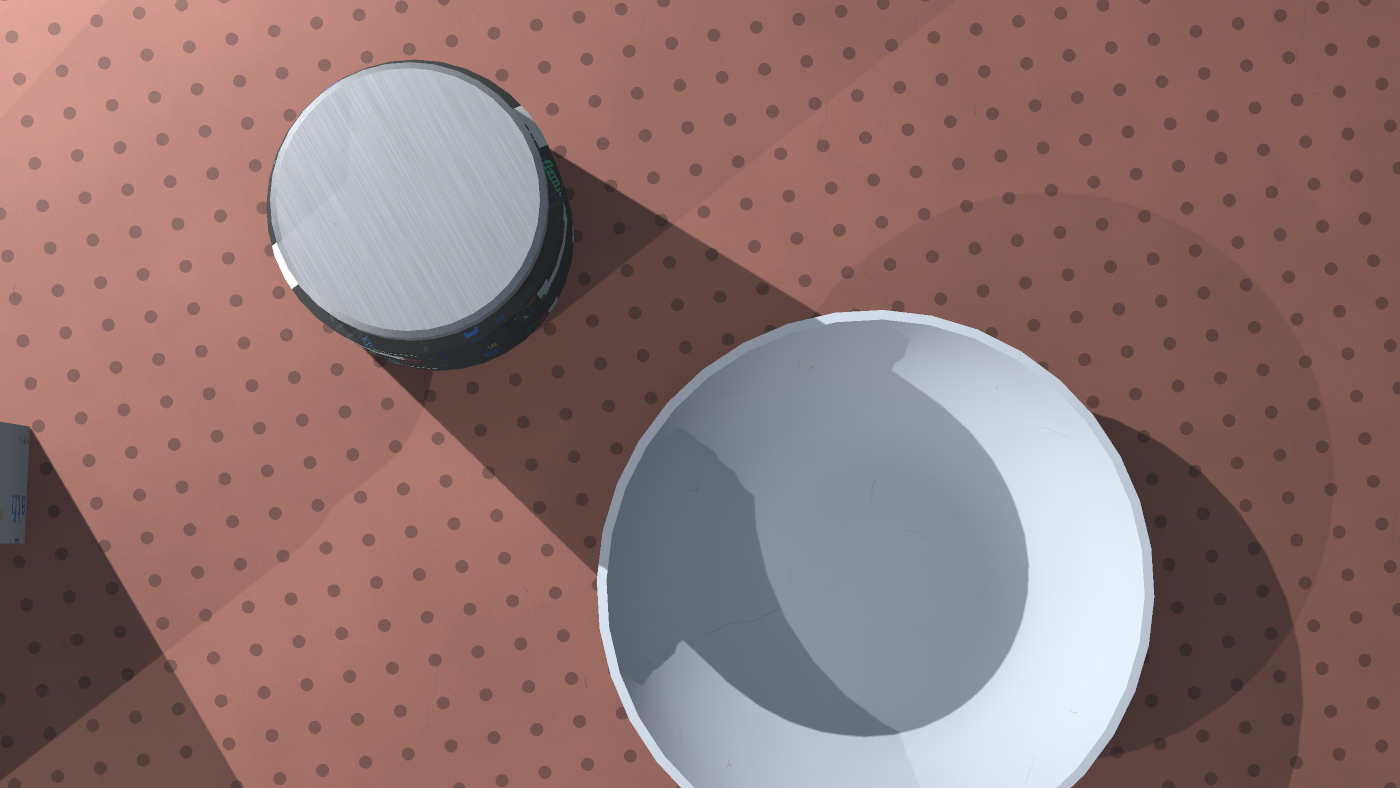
(1) How far does the camera sit from the jar located at <421, 215>, in inches? Just the number.
Solution: 36.5
(2) Where along the depth axis is the bowl located at <875, 566>, counting from the camera, in inches? Just the number.
Solution: 40.9
(3) Less than 20 inches from the camera: is that where the surface at <497, 240> is? Answer yes or no.
Solution: No
(4) Distance of the surface at <523, 429> from the lens, in inches? Just the number.
Solution: 41.1
